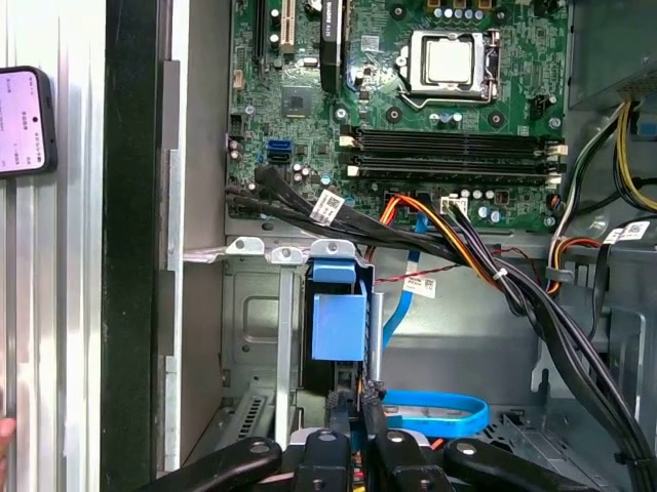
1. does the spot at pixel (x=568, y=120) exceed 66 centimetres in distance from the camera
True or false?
False
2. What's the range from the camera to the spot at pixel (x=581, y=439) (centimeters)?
Approx. 26.6 centimetres
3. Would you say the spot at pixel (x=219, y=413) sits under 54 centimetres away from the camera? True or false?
True
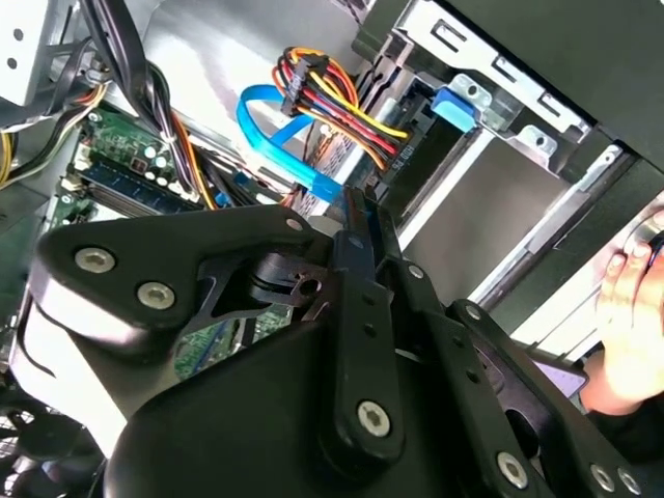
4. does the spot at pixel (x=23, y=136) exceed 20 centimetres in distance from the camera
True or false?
True
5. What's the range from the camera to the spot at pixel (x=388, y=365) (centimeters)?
Approx. 7.9 centimetres
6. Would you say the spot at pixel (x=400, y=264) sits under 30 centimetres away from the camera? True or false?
True
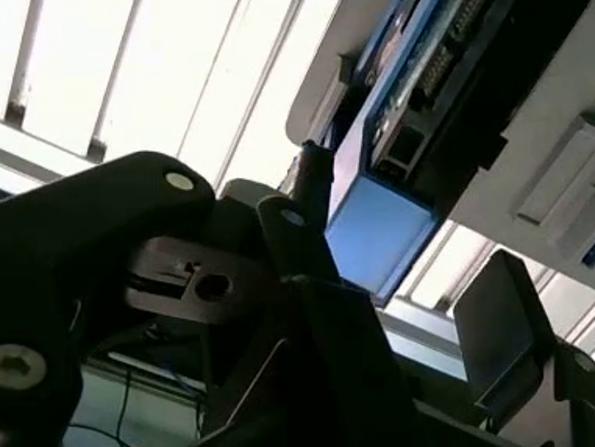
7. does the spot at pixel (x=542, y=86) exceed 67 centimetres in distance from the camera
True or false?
False
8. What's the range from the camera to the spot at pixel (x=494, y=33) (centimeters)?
Approx. 12.6 centimetres
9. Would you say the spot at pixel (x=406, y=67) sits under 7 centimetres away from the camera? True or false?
False
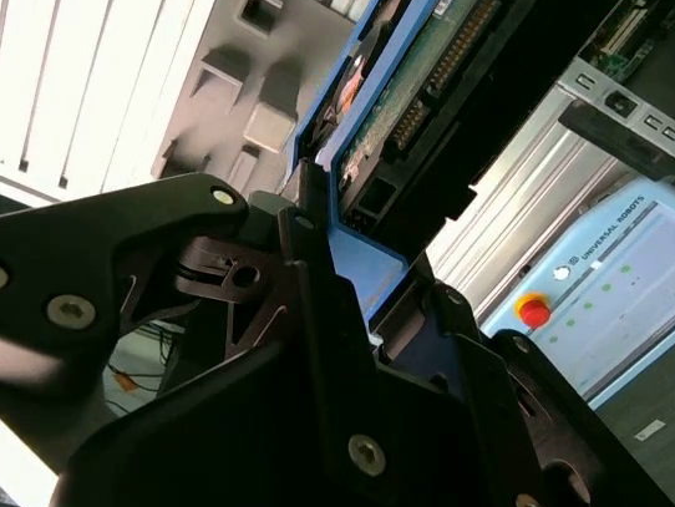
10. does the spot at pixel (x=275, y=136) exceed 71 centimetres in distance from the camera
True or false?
False
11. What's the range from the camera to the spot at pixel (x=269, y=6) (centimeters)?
Approx. 39.0 centimetres
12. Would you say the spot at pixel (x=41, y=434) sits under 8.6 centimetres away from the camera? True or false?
True
